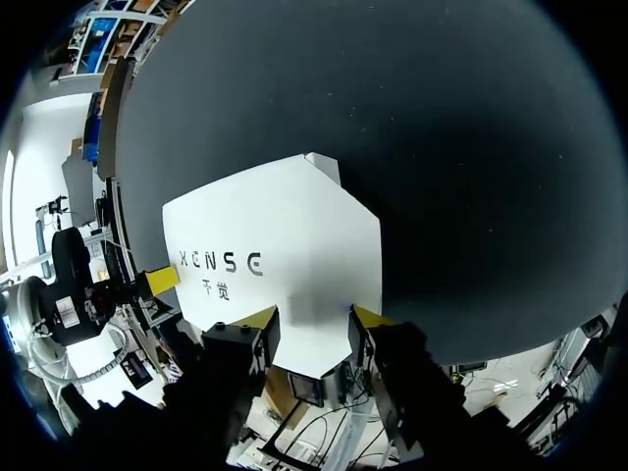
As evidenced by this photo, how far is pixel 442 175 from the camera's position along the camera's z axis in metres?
0.11

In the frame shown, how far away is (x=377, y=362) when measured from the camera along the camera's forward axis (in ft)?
0.21

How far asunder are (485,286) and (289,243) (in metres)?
0.14

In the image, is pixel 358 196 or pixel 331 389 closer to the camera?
pixel 358 196

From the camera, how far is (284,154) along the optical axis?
15.5 centimetres

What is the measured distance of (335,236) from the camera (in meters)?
0.11

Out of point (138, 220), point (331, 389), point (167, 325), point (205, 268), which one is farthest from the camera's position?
point (167, 325)

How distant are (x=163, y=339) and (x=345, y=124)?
1802mm

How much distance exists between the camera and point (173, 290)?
320 millimetres

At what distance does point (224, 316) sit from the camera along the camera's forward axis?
16.0cm

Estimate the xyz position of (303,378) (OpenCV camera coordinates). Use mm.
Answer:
(-63, 689, 833)

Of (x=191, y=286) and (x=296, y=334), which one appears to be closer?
(x=296, y=334)

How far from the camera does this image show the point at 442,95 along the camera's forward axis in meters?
0.10

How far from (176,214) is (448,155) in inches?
9.71

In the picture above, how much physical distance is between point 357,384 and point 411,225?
1.11 metres

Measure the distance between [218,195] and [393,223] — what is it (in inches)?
5.01

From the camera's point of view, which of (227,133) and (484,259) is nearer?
(484,259)

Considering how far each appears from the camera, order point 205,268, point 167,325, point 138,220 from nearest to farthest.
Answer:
point 205,268
point 138,220
point 167,325

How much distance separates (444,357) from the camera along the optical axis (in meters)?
0.13

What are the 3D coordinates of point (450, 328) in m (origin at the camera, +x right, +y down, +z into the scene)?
(0.105, 0.072, 0.125)

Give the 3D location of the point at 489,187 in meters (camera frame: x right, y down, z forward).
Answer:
(0.111, -0.031, 0.096)

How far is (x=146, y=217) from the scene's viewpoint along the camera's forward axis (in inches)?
12.54

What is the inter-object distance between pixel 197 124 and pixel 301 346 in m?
0.26
